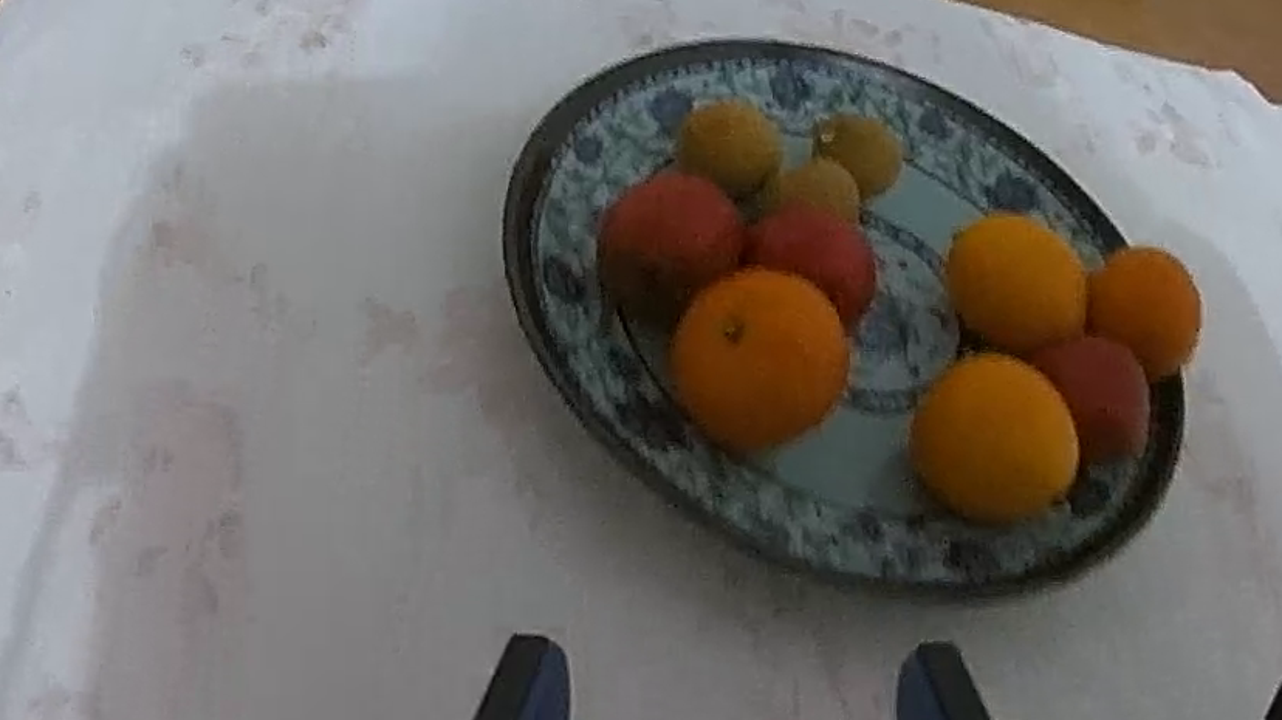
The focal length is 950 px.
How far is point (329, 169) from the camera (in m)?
0.219
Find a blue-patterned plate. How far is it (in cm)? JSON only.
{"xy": [829, 505], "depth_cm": 19.6}
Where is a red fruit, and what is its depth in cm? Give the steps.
Pixel: (674, 231)
Edges: (604, 295), (722, 192)
Apparent size = sqrt((722 - 604)^2 + (295 - 192)^2) = 157 px
Real size ≈ 3.3 cm
Distance = focal length * real size / apparent size = 950 * 3.3 / 157 = 20.0 cm
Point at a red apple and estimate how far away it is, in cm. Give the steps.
Pixel: (812, 246)
Edges: (763, 220), (875, 291)
Apparent size = sqrt((875 - 763)^2 + (291 - 220)^2) = 133 px
Real size ≈ 3.0 cm
Distance = focal length * real size / apparent size = 950 * 3.0 / 133 = 21.4 cm
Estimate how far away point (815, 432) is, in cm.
20.7
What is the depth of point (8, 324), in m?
0.170
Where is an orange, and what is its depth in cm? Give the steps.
Pixel: (760, 358)
Edges: (678, 392), (840, 322)
Apparent size = sqrt((840 - 678)^2 + (392 - 322)^2) = 176 px
Real size ≈ 3.5 cm
Distance = focal length * real size / apparent size = 950 * 3.5 / 176 = 18.9 cm
